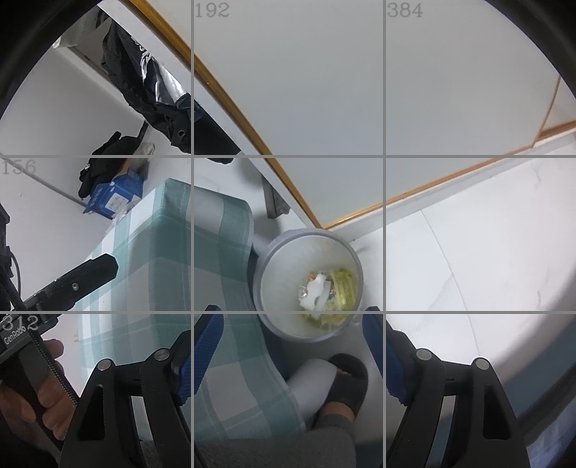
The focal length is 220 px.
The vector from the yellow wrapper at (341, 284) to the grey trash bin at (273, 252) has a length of 7.7 inches.
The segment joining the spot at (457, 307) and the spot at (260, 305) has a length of 19.6 inches.
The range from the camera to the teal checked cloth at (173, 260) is 10.7 inches.
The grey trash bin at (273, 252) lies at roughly 17.0 inches from the camera.
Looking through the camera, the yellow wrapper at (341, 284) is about 20.5 inches away.
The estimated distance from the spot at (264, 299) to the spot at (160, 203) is 10.2 inches.
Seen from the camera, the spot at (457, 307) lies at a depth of 17.6 inches.
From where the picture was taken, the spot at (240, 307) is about 15.0 inches away.
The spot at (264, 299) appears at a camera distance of 16.6 inches.
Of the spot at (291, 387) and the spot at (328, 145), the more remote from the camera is the spot at (291, 387).
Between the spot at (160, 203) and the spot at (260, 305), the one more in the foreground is the spot at (160, 203).
